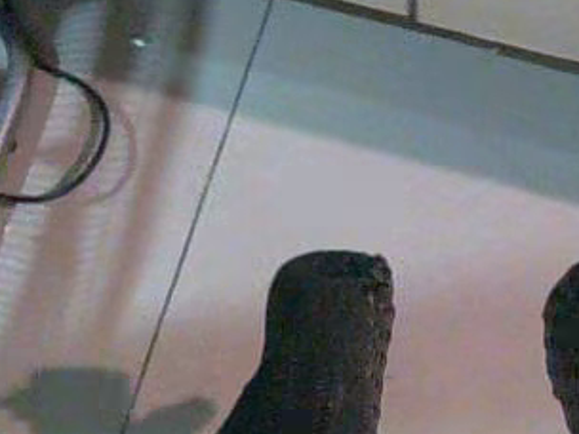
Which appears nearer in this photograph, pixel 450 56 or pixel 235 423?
pixel 235 423

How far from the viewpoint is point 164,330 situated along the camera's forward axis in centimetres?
69.4

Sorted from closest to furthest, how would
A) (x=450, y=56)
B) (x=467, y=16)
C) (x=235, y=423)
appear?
(x=235, y=423) < (x=467, y=16) < (x=450, y=56)

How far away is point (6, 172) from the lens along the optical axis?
2.448 feet

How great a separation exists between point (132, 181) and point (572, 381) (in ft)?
2.191

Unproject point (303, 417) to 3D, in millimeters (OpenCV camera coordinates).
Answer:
(1, 18, 69)

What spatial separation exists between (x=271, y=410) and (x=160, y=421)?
0.634 m

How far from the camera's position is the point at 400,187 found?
68.5 centimetres

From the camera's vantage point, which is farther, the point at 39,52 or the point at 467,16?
the point at 39,52

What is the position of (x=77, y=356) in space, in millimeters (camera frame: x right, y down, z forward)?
(-181, 122, 700)

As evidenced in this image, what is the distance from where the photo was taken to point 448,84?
2.288 feet

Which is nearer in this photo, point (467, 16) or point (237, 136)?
point (467, 16)

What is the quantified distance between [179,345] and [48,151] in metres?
0.219

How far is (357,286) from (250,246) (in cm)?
60.7

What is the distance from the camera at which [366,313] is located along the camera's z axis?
0.089 m

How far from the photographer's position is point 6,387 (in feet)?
2.307

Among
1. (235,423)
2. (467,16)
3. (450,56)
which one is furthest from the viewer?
(450,56)

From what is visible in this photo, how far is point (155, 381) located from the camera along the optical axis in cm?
68.5

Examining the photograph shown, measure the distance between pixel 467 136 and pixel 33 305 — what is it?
0.412 metres

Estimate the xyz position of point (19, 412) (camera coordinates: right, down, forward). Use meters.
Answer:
(-0.228, 0.168, 0.696)

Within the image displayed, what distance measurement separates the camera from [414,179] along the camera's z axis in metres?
0.684

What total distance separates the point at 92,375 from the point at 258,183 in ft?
0.720

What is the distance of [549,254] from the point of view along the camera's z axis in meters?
0.645
